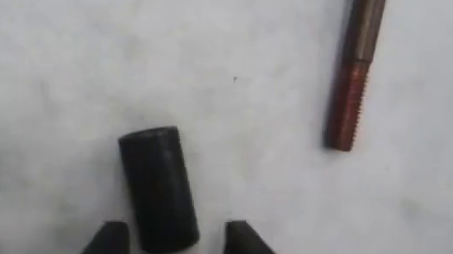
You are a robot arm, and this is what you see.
Would you say the black sleeve is wider than 3 cm? No
Which is closer to the camera if you compare the long bolt and the black sleeve? Use a full sentence. Comparing the long bolt with the black sleeve, the nearer to the camera is the black sleeve.
Work out how long the black sleeve is. Measure in centimetres. No need to be exact. Use a full sentence. The true length of the black sleeve, not its pixel size, is 4 cm.
